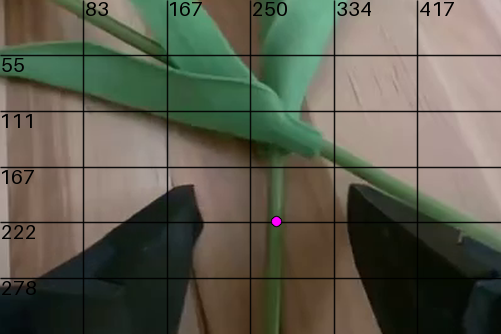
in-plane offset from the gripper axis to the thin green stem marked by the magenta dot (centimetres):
left 0.1, down 0.3
